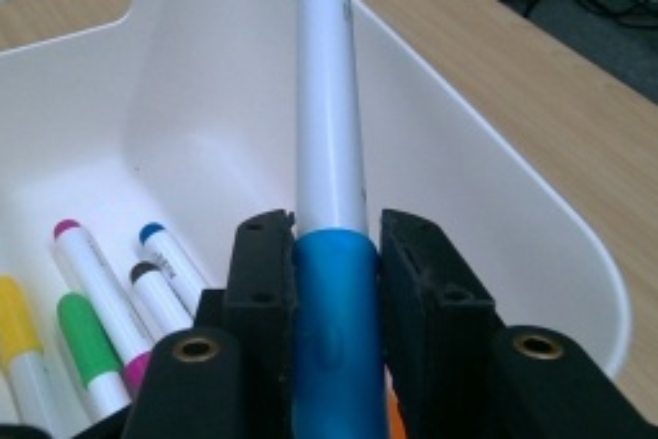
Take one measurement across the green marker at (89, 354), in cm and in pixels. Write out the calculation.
True size ≈ 1.7 cm
Endpoints: (73, 360), (112, 346)
Apparent size = √((112 − 73)² + (360 − 346)²) = 41 px
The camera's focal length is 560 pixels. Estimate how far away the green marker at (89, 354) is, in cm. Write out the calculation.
Distance from the camera = focal length × true size ÷ apparent size = 560 × 1.7 ÷ 41 = 23.2 cm
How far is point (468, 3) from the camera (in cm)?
46.6
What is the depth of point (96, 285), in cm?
26.7
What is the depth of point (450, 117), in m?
0.18
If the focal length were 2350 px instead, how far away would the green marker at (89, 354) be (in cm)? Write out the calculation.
Distance from the camera = focal length × true size ÷ apparent size = 2350 × 1.7 ÷ 41 = 97.4 cm
